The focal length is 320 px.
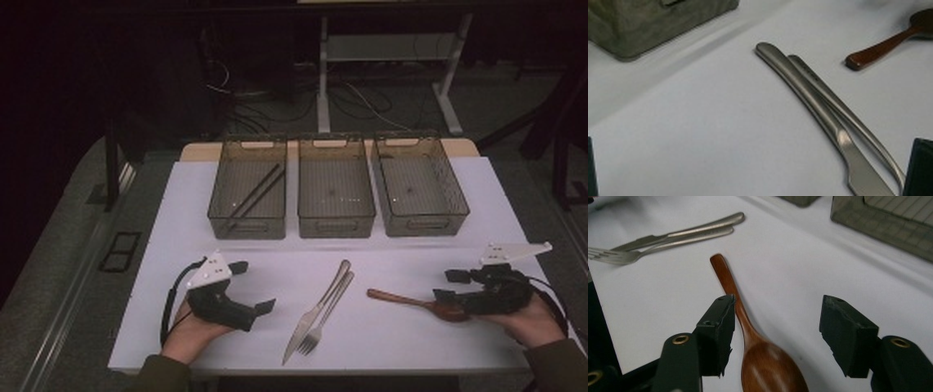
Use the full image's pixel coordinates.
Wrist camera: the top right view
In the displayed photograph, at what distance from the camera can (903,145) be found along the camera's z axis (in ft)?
0.714

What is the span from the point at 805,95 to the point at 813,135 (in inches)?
1.42

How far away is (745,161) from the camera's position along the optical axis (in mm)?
178

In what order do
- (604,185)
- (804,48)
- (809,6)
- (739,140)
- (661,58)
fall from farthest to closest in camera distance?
(809,6), (804,48), (661,58), (739,140), (604,185)

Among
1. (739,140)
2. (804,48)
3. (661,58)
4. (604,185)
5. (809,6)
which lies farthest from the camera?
(809,6)

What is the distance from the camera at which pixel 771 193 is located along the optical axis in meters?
0.165

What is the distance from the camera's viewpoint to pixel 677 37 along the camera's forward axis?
0.854 feet

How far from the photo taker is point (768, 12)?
0.331 m

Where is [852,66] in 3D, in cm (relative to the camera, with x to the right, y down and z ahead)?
(7.6, -2.6, 27.7)

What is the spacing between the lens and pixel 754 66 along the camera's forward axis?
0.252 metres

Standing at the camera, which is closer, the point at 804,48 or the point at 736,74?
the point at 736,74

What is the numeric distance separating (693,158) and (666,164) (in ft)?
0.049

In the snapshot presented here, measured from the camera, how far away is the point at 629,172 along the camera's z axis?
0.155 metres

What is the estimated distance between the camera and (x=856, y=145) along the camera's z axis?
0.663ft

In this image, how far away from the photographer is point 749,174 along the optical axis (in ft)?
0.561

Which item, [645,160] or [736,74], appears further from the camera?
[736,74]

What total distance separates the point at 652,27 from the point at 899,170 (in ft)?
0.620

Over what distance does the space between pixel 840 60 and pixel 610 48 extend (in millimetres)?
189

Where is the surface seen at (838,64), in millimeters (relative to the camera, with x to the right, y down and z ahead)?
(64, -27, 280)

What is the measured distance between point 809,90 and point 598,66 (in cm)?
15.1

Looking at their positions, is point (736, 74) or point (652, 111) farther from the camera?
point (736, 74)

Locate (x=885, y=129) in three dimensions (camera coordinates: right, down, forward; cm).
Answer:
(8.5, 2.3, 22.7)

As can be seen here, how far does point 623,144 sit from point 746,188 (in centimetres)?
7.3
